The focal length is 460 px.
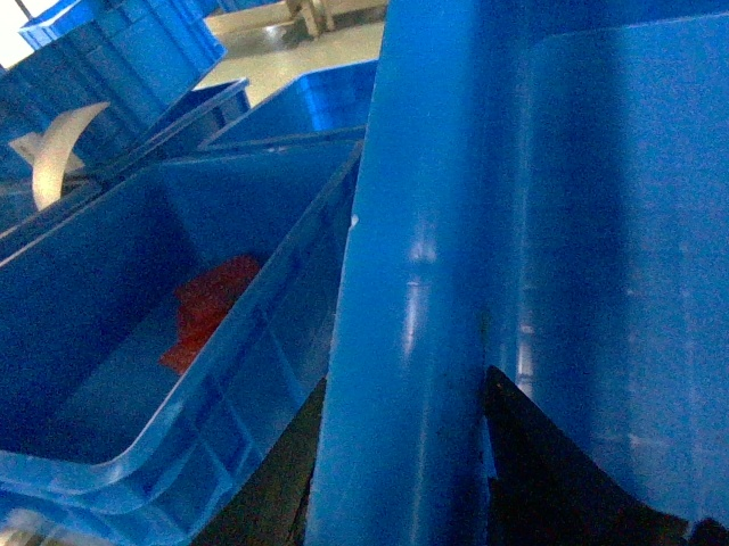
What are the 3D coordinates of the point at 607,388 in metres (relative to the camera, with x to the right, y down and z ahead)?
(0.099, 0.045, 0.196)

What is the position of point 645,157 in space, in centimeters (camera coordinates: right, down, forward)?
(13.7, -6.4, 23.5)

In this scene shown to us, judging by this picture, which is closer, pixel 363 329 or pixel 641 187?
pixel 363 329

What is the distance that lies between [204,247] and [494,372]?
648 millimetres

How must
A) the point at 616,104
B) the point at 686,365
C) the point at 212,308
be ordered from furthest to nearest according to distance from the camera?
the point at 212,308 > the point at 616,104 > the point at 686,365

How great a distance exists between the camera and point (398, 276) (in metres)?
0.071

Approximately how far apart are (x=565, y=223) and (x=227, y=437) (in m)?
0.224

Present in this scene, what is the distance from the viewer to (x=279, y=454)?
0.231ft

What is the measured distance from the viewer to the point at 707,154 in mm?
229

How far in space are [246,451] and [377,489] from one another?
0.839 feet

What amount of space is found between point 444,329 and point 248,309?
0.236 metres

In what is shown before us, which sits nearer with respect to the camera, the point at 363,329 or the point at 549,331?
the point at 363,329

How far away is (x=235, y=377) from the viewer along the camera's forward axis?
0.281 metres

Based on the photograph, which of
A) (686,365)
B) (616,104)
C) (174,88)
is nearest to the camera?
(686,365)

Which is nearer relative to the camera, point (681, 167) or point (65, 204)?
point (681, 167)

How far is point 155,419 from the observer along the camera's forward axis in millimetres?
228

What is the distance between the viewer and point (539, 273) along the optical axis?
0.222m

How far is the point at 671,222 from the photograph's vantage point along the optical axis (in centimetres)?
21.9

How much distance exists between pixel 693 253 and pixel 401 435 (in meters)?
0.205

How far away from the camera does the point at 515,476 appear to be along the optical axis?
7.8 centimetres

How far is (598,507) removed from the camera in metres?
0.064

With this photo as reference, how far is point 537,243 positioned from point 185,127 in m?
0.730

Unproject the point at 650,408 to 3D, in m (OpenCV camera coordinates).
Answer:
(0.113, 0.052, 0.189)
